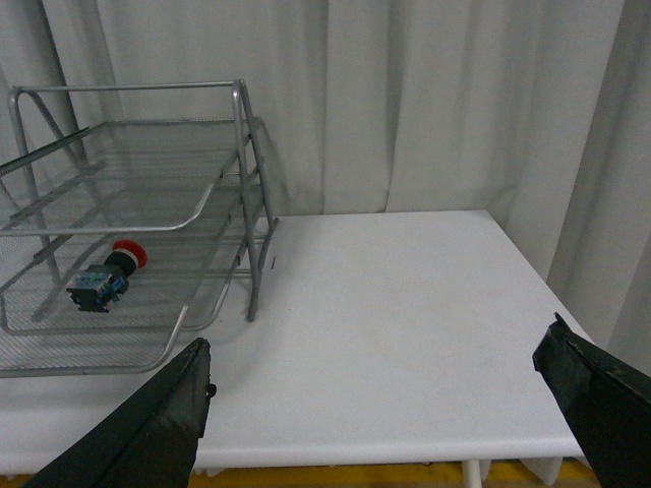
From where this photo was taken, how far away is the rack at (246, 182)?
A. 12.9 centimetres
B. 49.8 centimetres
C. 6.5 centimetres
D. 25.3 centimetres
B.
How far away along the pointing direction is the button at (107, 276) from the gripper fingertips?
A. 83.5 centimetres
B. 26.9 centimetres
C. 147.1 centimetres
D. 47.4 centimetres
B.
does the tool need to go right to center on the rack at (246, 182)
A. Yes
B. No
B.
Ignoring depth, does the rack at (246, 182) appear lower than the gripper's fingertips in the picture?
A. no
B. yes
A.
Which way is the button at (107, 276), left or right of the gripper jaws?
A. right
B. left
B.
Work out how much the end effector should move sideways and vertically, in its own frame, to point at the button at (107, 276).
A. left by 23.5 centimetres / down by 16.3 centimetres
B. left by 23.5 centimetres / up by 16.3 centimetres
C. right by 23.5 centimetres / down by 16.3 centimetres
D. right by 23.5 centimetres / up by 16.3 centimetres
A.
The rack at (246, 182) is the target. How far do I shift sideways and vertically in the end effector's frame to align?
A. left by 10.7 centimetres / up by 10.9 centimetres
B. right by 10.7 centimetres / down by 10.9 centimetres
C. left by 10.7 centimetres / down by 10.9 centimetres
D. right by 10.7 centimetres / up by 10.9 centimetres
C.
